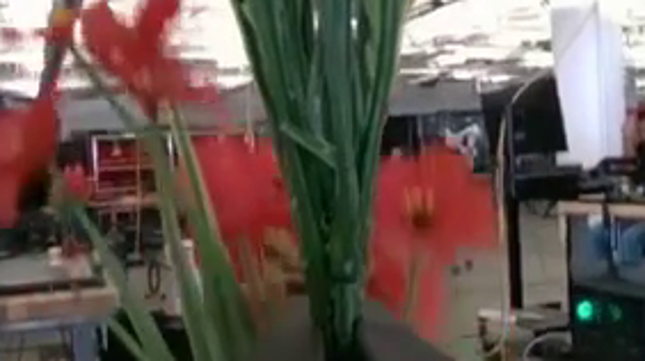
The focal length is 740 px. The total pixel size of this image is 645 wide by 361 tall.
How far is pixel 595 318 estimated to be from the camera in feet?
11.104

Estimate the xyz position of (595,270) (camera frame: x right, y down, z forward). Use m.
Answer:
(1.276, 0.430, 3.607)

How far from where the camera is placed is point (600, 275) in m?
3.516

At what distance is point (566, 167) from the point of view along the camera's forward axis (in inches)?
152.80

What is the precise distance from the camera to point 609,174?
3.801 meters

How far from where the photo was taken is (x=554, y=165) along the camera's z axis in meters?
3.913

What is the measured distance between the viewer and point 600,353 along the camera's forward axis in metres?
3.351

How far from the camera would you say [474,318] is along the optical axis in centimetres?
427.2

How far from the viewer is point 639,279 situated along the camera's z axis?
10.912ft

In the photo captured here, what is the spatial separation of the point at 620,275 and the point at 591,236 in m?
0.297

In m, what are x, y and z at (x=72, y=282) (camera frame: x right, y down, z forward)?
(-0.680, 0.276, 1.949)

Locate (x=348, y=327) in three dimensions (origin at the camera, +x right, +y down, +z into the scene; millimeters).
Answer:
(3, 18, 93)

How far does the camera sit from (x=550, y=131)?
3963mm
